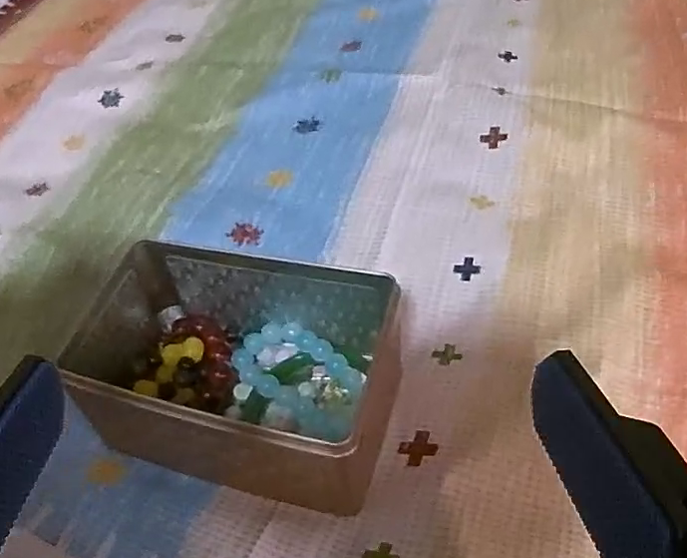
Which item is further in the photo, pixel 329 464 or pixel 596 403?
pixel 329 464

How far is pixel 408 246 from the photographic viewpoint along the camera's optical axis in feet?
1.209

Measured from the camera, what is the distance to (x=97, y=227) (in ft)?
1.317

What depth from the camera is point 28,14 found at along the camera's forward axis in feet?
2.178

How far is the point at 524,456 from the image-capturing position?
27.3 centimetres

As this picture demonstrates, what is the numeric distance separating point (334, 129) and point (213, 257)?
0.187 meters

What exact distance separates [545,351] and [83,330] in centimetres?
23.1

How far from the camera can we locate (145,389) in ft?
0.969

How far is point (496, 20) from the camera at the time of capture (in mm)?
516

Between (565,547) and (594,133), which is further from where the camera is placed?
(594,133)

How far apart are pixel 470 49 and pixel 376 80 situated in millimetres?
90

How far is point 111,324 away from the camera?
293 millimetres

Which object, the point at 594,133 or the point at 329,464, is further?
the point at 594,133

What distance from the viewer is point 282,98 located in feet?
1.569

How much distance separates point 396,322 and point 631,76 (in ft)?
1.082

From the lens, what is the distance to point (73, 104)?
50.7cm

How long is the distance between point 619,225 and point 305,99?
25.9cm

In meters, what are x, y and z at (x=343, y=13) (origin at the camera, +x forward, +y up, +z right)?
(0.553, 0.254, 0.002)

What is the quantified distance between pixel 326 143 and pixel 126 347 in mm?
213

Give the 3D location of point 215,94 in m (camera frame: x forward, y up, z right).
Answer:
(0.492, 0.154, -0.107)

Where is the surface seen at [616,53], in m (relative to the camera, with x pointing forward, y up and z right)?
(0.468, 0.187, 0.240)

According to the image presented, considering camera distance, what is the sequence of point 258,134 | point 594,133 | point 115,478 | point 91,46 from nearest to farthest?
point 115,478 → point 594,133 → point 258,134 → point 91,46

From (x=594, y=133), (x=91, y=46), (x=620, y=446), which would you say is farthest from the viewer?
(x=91, y=46)
